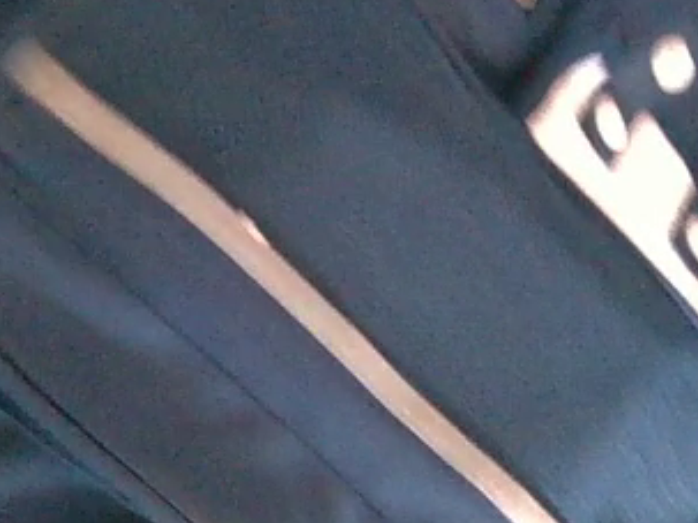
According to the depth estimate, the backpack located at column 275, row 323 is 0.206 m from the camera.
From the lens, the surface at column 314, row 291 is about 0.213 m away.
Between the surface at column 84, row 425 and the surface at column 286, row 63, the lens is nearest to the surface at column 84, row 425.
